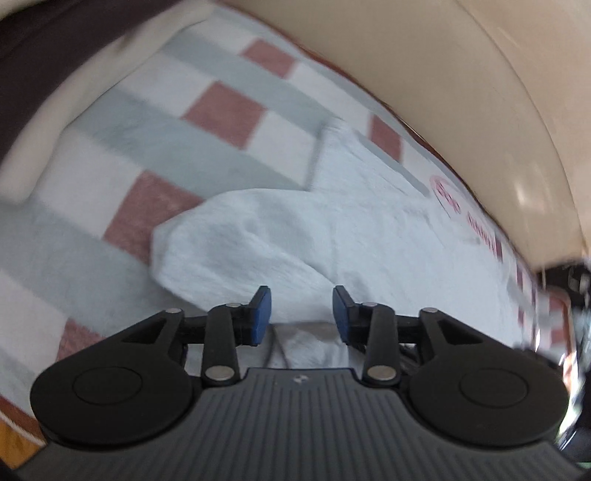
For the spot at <345, 229> and the checked blanket seen at <148, 155>, how much farther from the camera is the first?
about 0.088 metres
For the spot at <369, 183> and the spot at <477, 340>, how much farther from the camera is the first?
about 0.252 metres
For the spot at <522, 256> and the spot at <208, 23>, how much farther from the camera is the first?
about 0.388 metres
Give me the depth of the spot at <257, 377>.
about 0.062 metres
